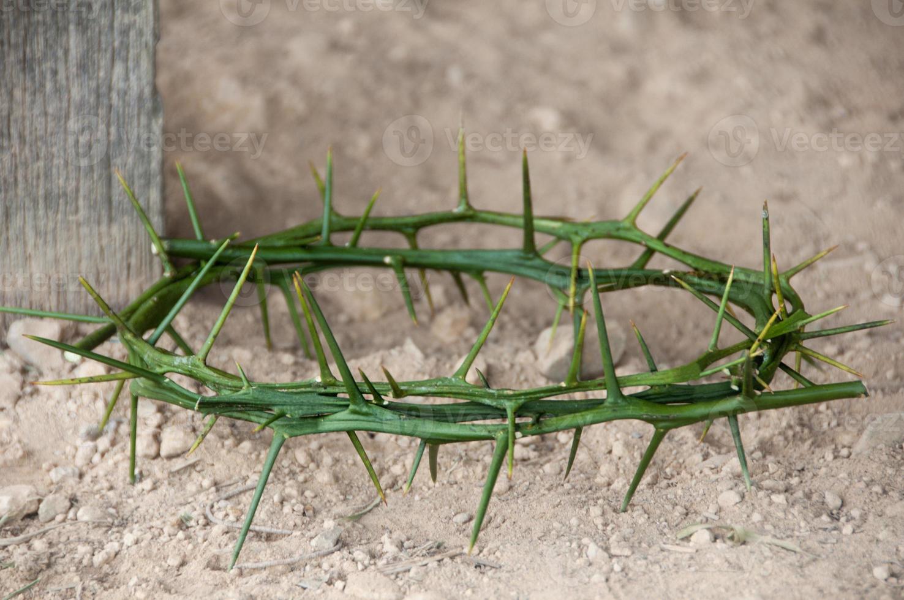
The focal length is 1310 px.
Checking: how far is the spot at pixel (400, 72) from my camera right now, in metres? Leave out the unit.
0.58

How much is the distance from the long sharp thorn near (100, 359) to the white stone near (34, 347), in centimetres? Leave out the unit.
10

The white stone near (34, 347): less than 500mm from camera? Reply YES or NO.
YES

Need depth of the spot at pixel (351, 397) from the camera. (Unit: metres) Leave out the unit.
0.32

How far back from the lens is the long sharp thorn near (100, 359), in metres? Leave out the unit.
0.32

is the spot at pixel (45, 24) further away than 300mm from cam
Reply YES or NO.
YES

